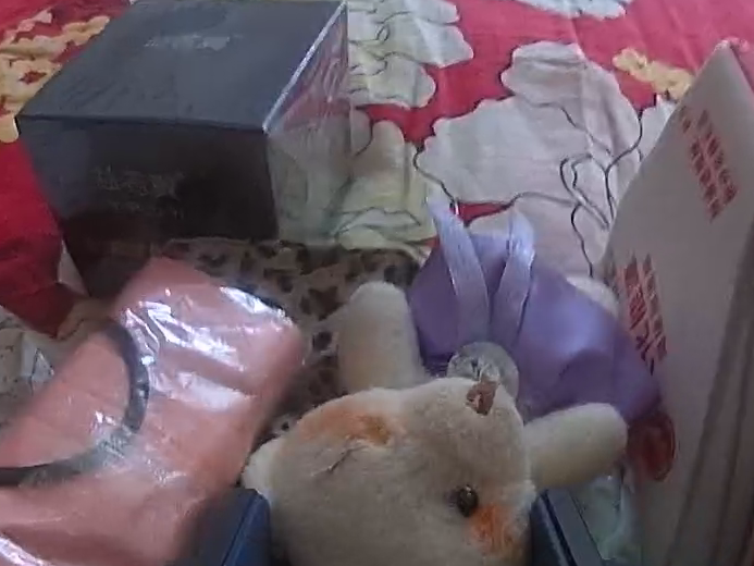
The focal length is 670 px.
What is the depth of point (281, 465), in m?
0.117
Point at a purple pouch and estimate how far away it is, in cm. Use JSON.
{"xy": [529, 330], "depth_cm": 14.0}
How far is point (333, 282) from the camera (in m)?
0.163
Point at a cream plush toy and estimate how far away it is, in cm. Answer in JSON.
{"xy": [409, 490], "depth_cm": 11.0}
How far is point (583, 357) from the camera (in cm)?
14.0
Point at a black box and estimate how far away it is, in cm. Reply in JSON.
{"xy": [193, 121], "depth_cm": 14.6}
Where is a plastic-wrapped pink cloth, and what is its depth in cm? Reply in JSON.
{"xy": [135, 445], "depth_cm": 11.2}
